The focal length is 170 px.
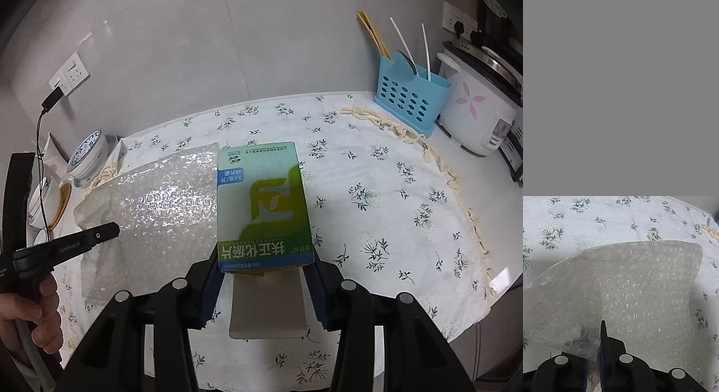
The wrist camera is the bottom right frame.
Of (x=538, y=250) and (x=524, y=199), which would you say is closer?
(x=538, y=250)

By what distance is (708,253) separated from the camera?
0.387m

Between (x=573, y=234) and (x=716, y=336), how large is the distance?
1.120 feet

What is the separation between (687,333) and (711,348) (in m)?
0.082

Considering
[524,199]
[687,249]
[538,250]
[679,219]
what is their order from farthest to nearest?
[679,219], [524,199], [538,250], [687,249]

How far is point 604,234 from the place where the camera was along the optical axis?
0.917 feet

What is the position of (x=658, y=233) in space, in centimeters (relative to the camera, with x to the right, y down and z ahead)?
(8.3, -12.7, 33.6)

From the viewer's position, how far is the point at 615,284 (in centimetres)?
16.6

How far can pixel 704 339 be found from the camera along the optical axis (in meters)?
0.290

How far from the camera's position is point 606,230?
0.284 metres

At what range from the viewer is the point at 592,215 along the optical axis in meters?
0.286

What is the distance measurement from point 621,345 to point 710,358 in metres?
0.276

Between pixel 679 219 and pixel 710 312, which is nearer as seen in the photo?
pixel 710 312

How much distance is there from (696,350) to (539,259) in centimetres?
30.6

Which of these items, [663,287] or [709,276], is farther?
[709,276]

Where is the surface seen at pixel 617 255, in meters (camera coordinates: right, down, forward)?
(-0.003, -0.038, 0.165)

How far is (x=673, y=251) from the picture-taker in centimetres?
19.8

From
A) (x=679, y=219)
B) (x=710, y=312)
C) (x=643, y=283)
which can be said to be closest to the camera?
(x=643, y=283)

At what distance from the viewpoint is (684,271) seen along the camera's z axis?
20.1 centimetres

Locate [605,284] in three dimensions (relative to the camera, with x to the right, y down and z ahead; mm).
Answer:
(-15, -9, 162)

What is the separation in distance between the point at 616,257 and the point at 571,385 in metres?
0.127

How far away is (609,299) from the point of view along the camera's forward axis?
16.2cm

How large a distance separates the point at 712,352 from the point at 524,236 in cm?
40.4
